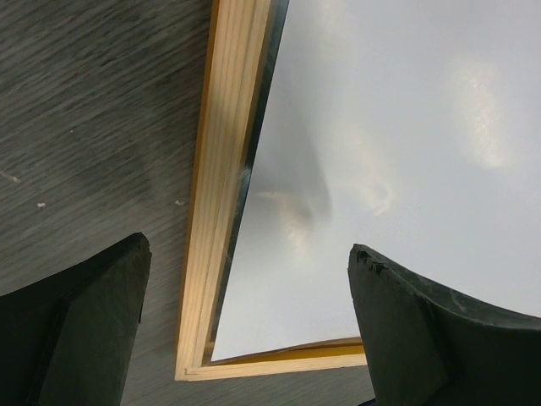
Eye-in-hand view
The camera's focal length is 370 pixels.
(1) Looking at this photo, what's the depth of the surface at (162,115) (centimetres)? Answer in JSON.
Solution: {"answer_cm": 13.9}
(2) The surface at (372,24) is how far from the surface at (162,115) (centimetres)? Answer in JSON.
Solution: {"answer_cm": 8.6}
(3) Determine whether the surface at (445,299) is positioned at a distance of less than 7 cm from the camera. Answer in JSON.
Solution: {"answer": false}
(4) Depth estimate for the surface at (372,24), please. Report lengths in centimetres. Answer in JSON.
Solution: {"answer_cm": 13.6}
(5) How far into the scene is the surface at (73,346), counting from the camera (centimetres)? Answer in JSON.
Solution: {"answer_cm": 8.2}
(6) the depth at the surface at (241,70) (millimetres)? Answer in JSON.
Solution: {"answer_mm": 122}
